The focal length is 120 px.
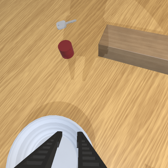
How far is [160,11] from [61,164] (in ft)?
1.249

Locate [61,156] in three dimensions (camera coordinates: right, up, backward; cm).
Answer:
(-3.7, -11.9, -19.8)

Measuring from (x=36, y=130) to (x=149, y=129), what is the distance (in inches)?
7.48

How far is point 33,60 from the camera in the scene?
282mm

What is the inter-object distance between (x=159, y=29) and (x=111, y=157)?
0.279 meters

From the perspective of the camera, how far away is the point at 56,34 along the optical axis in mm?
303

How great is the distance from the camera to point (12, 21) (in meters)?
0.342

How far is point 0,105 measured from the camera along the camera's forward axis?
0.248 m

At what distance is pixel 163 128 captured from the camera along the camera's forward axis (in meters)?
0.203

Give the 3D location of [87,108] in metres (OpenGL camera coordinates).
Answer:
(0.007, -0.046, -0.227)

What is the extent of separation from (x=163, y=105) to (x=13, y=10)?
46.3 cm

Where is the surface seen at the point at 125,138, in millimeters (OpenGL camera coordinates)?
(68, -89, -203)

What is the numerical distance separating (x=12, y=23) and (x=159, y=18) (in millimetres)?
382

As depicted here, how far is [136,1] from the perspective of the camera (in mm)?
314

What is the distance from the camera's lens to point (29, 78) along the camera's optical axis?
10.40 inches

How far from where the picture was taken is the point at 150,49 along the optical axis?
8.37 inches

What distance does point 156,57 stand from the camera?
0.676ft
